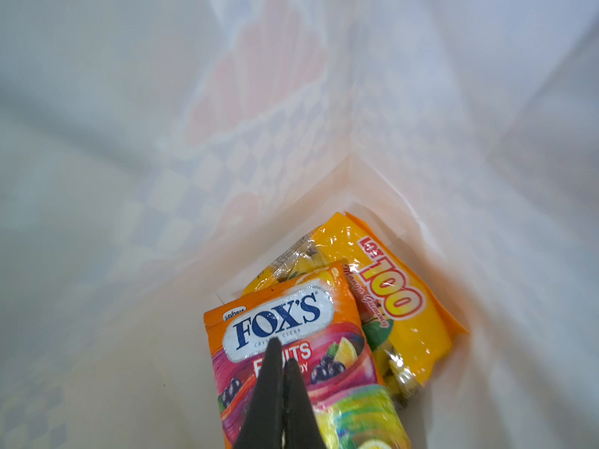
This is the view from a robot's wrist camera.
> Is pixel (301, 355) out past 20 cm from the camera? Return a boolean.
false
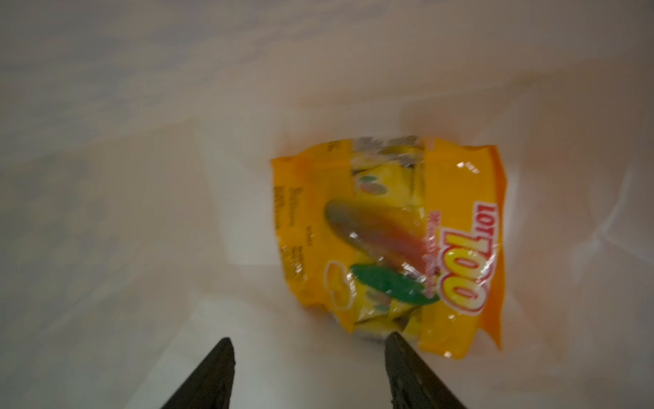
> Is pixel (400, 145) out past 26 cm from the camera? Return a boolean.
false
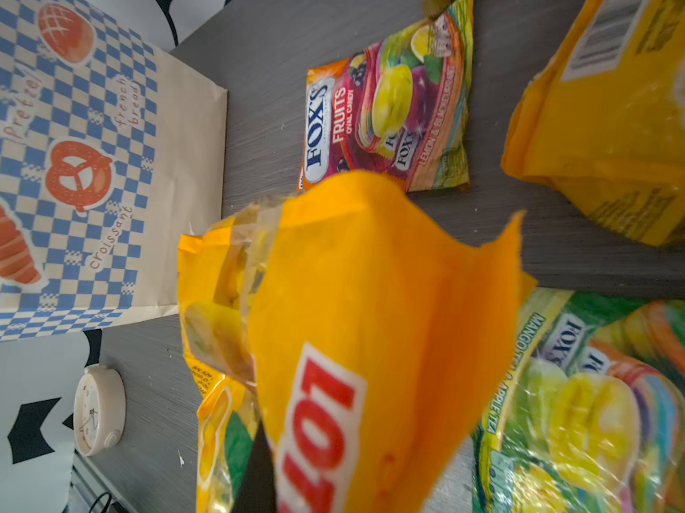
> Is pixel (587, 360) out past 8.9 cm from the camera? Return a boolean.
true
